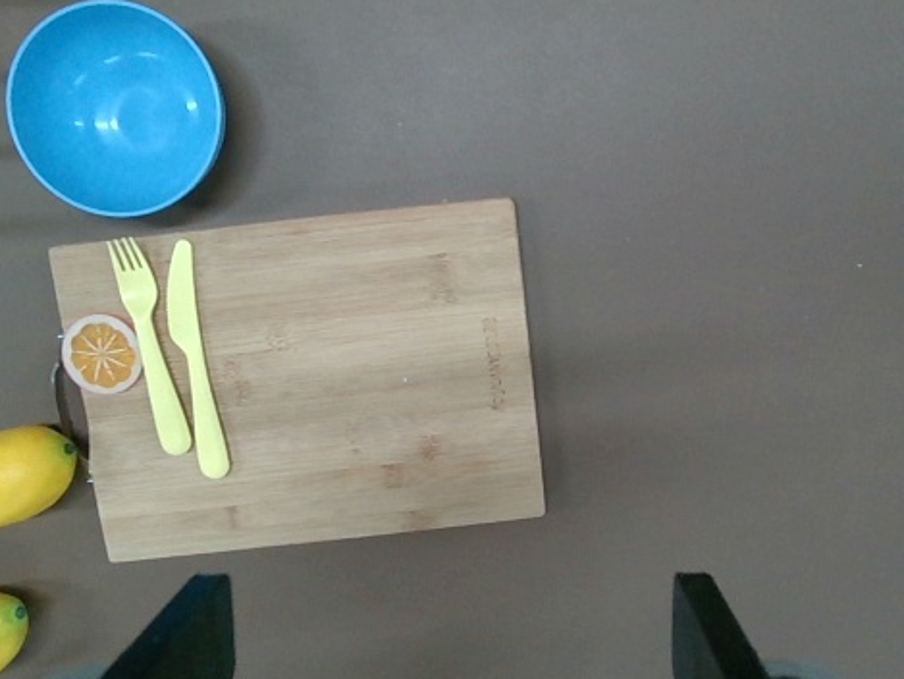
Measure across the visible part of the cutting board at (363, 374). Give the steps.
Real span: about 32.3 cm
Endpoints: (86, 403), (529, 357)
Apparent span = sqrt((529 - 86)^2 + (403 - 357)^2) = 445 px
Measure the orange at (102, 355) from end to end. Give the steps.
Real span: about 5.6 cm
Endpoints: (102, 315), (102, 392)
Apparent span = 392 - 315 = 77 px
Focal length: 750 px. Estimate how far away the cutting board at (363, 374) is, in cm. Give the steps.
Depth = focal length * real span / apparent span = 750 * 32.3 / 445 = 54.4 cm
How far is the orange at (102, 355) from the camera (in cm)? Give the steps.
Depth = focal length * real span / apparent span = 750 * 5.6 / 77 = 54.5 cm
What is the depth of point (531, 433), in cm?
55.1
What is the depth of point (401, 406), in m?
0.545
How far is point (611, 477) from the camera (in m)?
0.570
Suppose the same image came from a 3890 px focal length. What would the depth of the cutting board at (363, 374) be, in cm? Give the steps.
Depth = focal length * real span / apparent span = 3890 * 32.3 / 445 = 282.4 cm
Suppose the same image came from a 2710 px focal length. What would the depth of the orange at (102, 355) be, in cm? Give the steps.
Depth = focal length * real span / apparent span = 2710 * 5.6 / 77 = 197.1 cm
